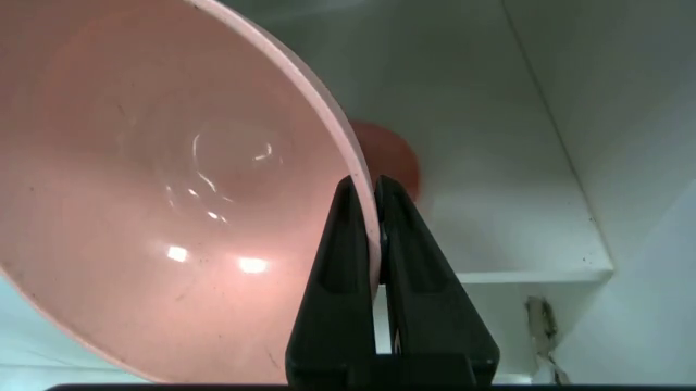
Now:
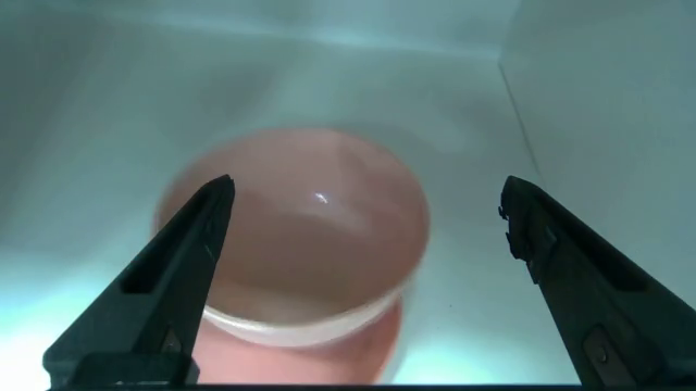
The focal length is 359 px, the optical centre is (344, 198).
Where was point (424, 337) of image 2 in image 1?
[435, 191]
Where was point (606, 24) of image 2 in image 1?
out of view
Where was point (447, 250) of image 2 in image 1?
[447, 134]
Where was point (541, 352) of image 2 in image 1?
[520, 181]
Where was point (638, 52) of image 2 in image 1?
out of view
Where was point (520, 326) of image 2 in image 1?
[504, 169]
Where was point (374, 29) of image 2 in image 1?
out of view
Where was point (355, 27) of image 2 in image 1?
out of view
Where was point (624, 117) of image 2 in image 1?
out of view
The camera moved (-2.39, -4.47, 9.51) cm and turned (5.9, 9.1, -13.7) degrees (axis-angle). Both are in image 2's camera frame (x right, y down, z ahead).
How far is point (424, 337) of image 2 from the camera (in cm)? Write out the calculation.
In image 1: (435, 191)
Lens distortion: small
With the camera's turn undone = (435, 191) rotated by (-5.9, -9.1, 13.7) degrees = (372, 242)
Parallax in y = 242 - 337 = -95 px
Pixels from centre = 242 - 198 = 44 px
Depth = (focal length × move down - pixels from centre × move ahead) / parallax = (359 × (-4.47) - 44 × 9.51) / (-95) = (-1604.73 - 418.44) / (-95) = -2023.17 / (-95) = 21.3 cm
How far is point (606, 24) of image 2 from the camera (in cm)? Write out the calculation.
In image 1: out of view, so can't triangulate
Estimated depth ≈ 26.3 cm
